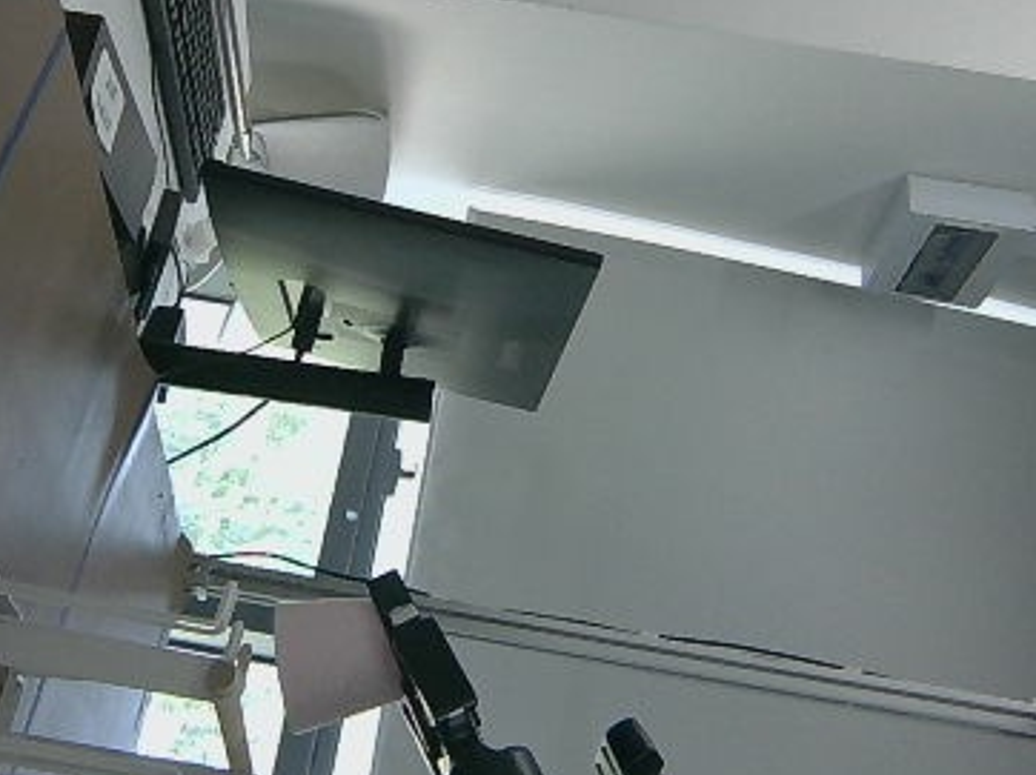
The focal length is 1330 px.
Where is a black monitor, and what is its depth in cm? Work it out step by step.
Location: (413, 298)
Opposite edges: (227, 270), (561, 350)
Size in the image = sqrt((561 - 227)^2 + (350 - 270)^2) = 343 px
True size: about 31.1 cm
Depth = focal length * true size / size in the image = 1330 * 31.1 / 343 = 120.6 cm
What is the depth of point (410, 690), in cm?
78.1
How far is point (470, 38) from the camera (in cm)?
246.4
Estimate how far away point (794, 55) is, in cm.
235.4
